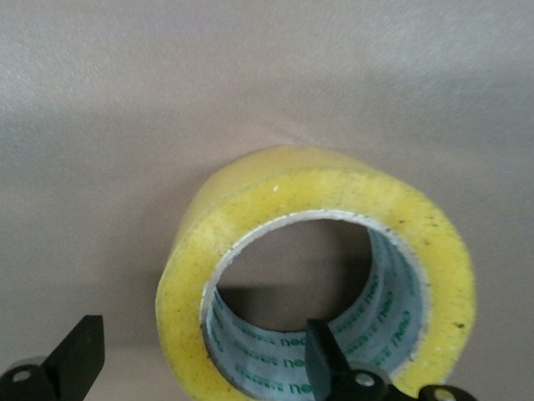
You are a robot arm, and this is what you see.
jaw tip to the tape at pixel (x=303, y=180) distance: 9 cm
